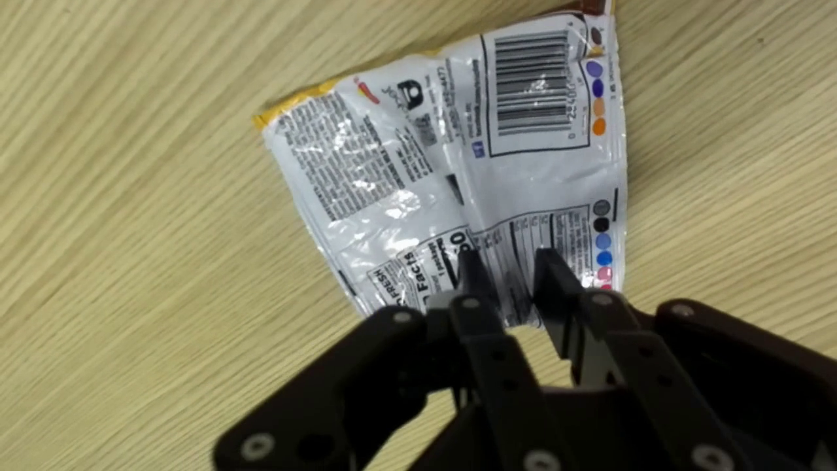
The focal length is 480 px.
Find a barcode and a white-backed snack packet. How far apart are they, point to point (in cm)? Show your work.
Barcode: pixel (533, 80), depth ≈ 16.2 cm
White-backed snack packet: pixel (410, 190), depth ≈ 17.5 cm
Gap in the image plane ≈ 5.5 cm
Depth gap = 17.5 − 16.2 = 1.3 cm
Total distance = √(gap in the image plane² + depth gap²) = √(5.5² + 1.3²) = 5.7 cm
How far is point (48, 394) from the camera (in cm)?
26.5
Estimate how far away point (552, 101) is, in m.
0.165
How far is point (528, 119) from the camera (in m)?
0.167
